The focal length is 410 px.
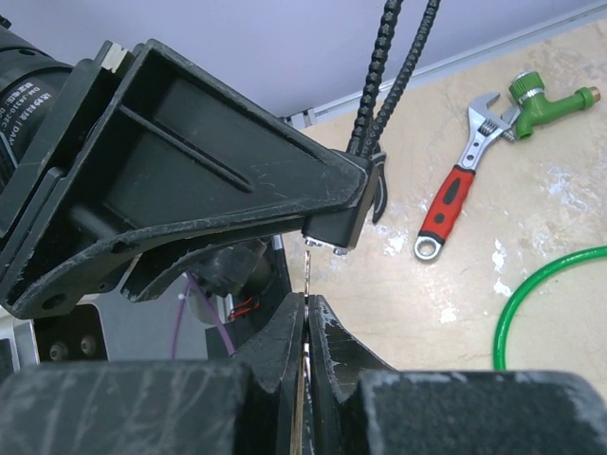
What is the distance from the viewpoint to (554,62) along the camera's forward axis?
55.6 centimetres

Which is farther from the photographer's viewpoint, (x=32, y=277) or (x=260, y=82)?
(x=260, y=82)

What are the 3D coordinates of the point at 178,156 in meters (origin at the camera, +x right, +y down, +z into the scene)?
(-0.042, -0.024, 0.139)

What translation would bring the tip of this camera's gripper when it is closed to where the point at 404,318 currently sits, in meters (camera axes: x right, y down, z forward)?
(0.119, 0.081, 0.340)

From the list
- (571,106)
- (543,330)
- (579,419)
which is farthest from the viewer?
(571,106)

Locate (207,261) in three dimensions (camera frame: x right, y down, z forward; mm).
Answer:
(-100, 35, 433)

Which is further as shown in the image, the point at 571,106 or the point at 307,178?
the point at 571,106

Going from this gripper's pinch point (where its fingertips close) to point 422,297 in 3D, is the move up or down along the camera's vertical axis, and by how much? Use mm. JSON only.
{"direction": "down", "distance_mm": 56}

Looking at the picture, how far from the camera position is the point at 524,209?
0.49m

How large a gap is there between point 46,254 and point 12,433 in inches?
4.92

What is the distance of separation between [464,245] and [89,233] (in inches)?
17.76

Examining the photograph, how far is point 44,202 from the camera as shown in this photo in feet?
0.44

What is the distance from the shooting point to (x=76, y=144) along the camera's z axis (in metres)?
0.14

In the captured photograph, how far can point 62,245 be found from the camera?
0.14 meters

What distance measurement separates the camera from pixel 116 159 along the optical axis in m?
0.14

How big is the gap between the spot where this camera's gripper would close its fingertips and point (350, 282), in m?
0.39

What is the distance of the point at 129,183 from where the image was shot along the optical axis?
142 mm

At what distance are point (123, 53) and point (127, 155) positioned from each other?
3.3 cm

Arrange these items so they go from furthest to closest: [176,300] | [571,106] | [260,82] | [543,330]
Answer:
[260,82]
[176,300]
[571,106]
[543,330]

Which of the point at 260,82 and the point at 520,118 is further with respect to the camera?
the point at 260,82

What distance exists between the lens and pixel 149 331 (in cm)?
58.7

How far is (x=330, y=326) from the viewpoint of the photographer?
10.4cm

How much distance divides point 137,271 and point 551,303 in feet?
1.43

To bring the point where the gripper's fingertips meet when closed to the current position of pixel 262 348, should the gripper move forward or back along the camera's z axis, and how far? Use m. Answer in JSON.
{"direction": "back", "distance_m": 0.059}

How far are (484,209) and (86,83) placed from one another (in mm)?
475

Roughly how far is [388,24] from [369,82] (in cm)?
1.9

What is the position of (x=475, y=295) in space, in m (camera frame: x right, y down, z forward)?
(0.200, 0.079, 0.472)
